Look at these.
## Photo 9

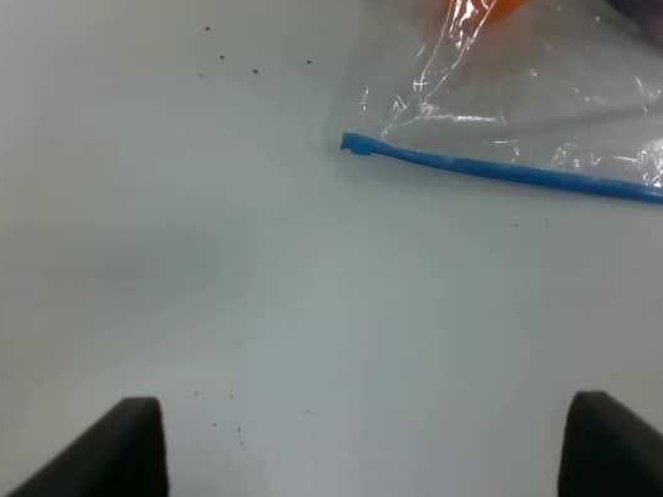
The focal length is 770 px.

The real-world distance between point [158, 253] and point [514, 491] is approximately 21.4 cm.
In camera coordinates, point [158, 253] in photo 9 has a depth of 41.0 cm.
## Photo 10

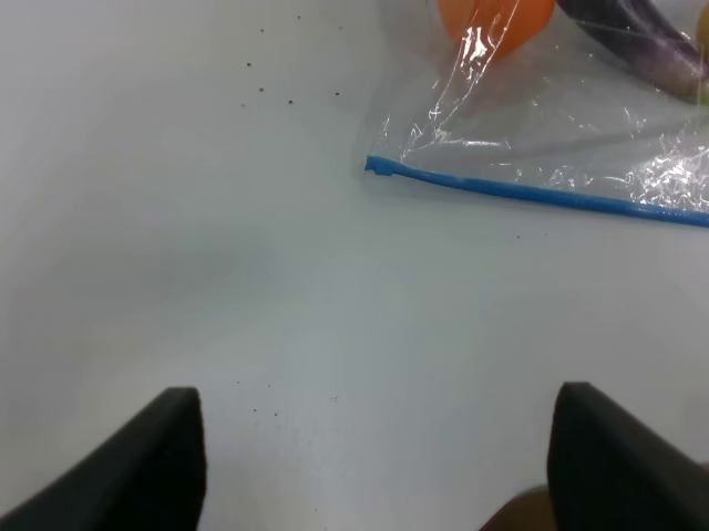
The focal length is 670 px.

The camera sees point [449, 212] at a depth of 42.1 cm.
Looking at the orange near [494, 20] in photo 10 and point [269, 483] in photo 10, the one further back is the orange near [494, 20] in photo 10.
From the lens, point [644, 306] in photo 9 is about 40.1 cm away.
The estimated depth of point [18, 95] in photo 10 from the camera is 44.2 cm.
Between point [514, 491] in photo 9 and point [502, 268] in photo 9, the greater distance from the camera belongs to point [502, 268] in photo 9.
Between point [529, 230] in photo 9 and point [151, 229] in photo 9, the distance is 20.4 cm.
